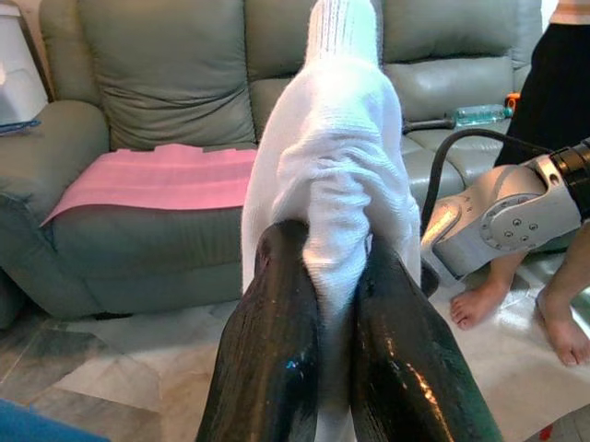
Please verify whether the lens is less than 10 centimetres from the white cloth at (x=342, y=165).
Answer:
yes
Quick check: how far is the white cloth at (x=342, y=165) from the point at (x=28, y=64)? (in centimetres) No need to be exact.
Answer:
About 141 centimetres, straight-line.
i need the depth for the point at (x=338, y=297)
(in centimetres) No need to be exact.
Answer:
The camera is 7 centimetres from the point at (x=338, y=297).
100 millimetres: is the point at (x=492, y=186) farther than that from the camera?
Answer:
yes
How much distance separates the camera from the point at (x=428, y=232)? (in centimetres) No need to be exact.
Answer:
Roughly 32 centimetres from the viewpoint.
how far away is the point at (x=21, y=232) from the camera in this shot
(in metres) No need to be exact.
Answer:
Looks like 0.93 metres.
